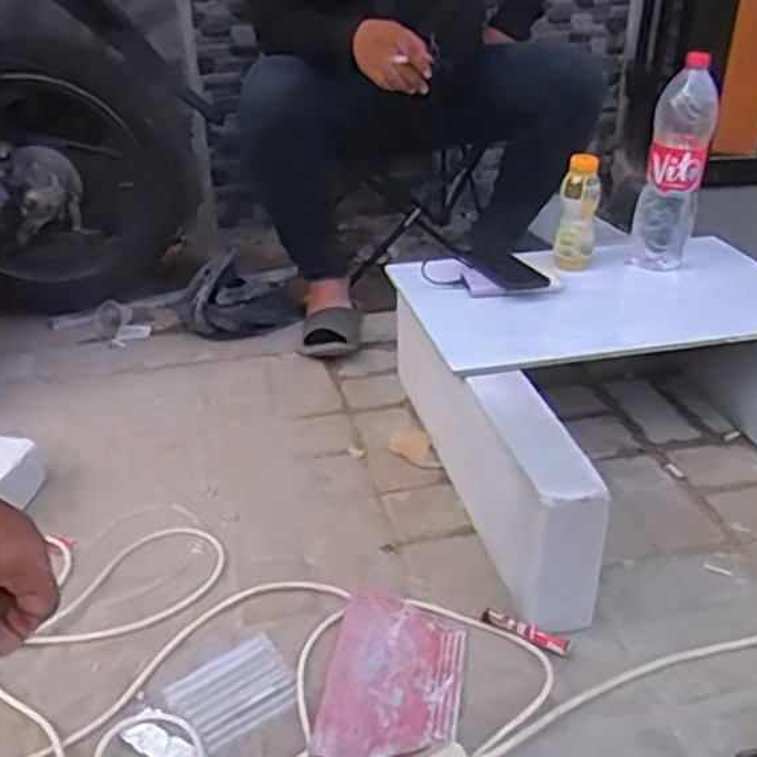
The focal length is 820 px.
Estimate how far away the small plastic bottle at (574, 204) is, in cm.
126.8
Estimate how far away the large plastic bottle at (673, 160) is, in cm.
125.6
